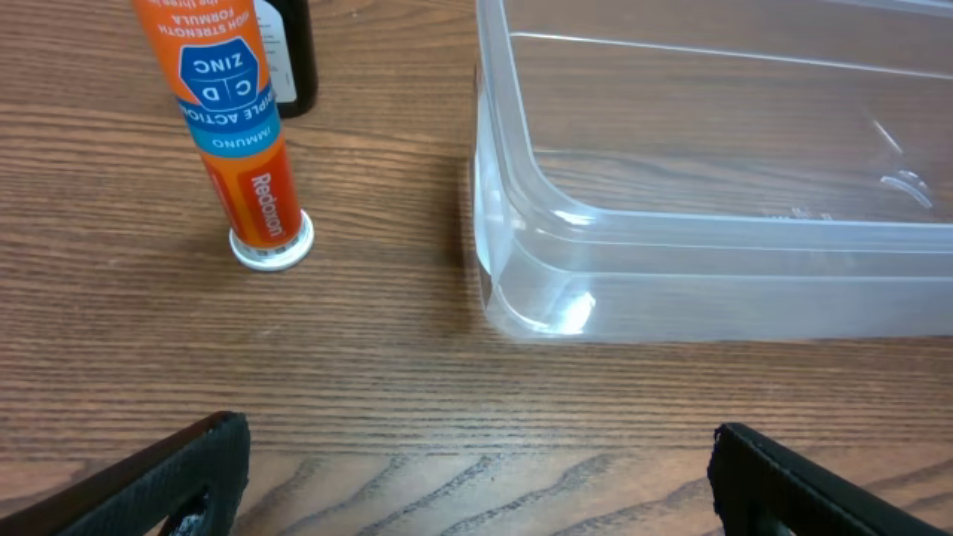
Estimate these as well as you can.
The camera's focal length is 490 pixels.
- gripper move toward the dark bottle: 9.1 cm left; 4.4 cm up; 18.4 cm forward
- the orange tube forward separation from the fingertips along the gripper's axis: 6.0 cm
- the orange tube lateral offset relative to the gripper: 6.7 cm left
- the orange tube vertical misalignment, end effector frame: 7.2 cm up
